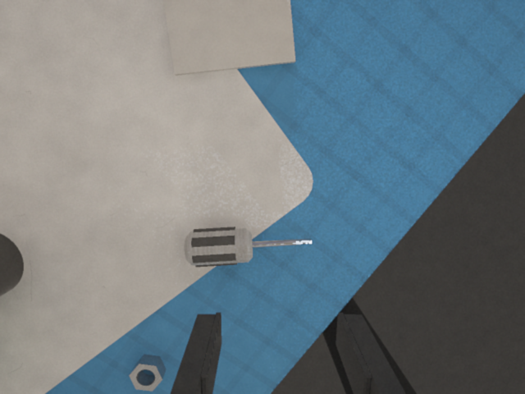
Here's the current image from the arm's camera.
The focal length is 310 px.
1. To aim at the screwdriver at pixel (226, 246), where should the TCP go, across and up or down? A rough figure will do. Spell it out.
three centimetres left, then one centimetre up
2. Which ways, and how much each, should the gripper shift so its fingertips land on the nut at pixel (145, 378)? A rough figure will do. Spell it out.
nine centimetres left, then nine centimetres down, then seven centimetres forward
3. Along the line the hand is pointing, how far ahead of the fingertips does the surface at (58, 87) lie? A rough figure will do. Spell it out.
eight centimetres
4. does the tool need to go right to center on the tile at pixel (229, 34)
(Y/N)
N
